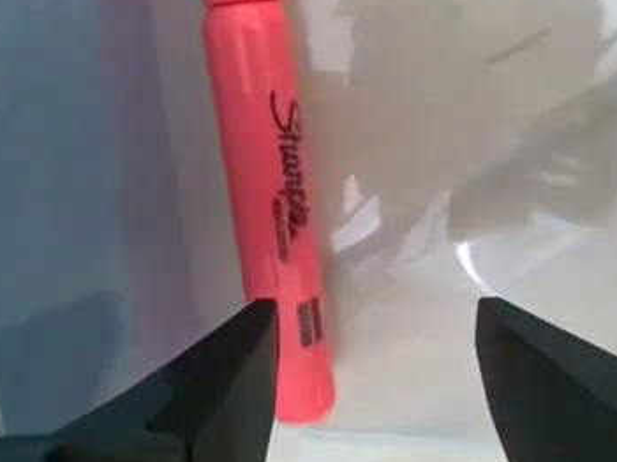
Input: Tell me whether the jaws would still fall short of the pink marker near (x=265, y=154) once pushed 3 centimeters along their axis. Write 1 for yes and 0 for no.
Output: 0
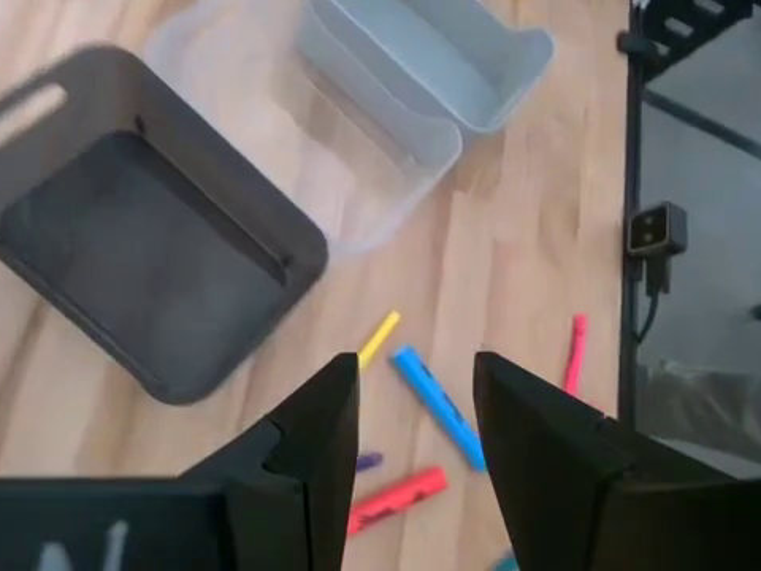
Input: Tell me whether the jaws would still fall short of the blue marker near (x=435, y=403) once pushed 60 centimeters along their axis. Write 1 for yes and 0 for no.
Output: 0
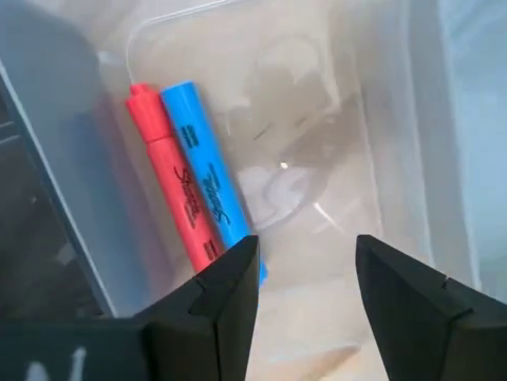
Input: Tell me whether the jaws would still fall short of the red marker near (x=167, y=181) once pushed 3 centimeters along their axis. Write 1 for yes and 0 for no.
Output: 1
